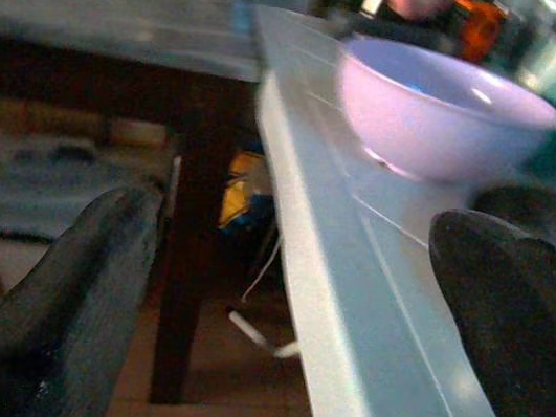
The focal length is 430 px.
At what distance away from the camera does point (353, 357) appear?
16.1 centimetres

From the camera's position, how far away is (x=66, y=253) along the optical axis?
6.9cm

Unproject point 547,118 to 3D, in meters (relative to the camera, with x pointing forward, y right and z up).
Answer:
(0.278, 0.175, 0.059)

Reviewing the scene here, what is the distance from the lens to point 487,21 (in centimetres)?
63.7

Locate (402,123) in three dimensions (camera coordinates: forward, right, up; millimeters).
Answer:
(244, 71, 49)

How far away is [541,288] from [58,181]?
3.119 ft

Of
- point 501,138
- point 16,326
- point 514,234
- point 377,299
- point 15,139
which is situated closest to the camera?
point 16,326

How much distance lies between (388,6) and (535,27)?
22.9 centimetres

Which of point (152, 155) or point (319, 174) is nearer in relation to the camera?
point (319, 174)

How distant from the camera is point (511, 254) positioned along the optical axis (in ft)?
0.253

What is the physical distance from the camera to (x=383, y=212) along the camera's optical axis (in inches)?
9.65

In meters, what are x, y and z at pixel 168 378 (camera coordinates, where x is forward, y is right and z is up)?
(0.792, -0.205, -0.316)

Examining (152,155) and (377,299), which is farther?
(152,155)

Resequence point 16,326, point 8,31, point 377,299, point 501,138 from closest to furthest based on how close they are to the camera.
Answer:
point 16,326, point 377,299, point 501,138, point 8,31

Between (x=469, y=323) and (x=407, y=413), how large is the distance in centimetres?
7.7

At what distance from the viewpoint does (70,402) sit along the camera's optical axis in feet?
0.202

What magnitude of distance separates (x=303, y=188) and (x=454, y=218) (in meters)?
0.156

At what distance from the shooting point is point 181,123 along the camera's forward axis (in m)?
0.444

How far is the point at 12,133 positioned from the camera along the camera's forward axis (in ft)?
3.016

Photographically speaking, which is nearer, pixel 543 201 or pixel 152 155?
pixel 543 201

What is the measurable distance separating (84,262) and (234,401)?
0.913 m

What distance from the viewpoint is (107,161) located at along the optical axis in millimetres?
953

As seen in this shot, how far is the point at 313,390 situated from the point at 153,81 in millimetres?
332
